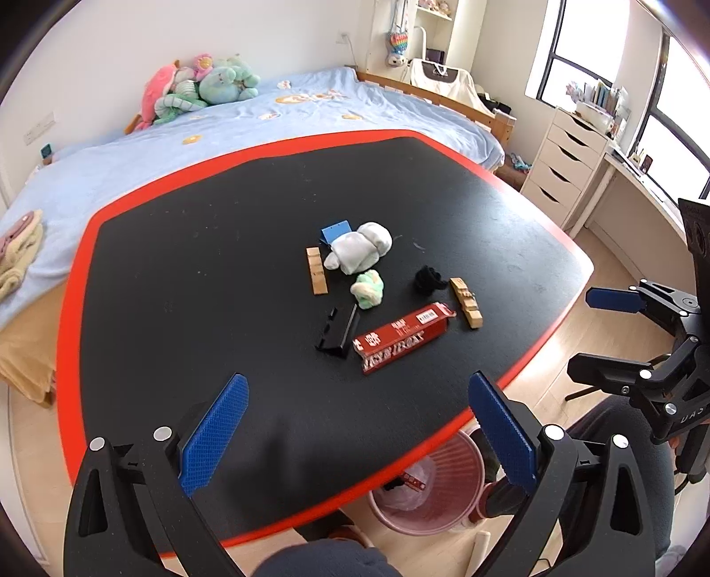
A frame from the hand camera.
[request] What distance is point (393, 409) from the camera at?
[reply] 18.4 cm.
[request] For this image, is point (315, 302) less than 60 cm away from the camera? Yes or no?
[reply] Yes.
[request] If I'm looking through this camera, how far away is point (471, 169)?
[reply] 45.1 cm.
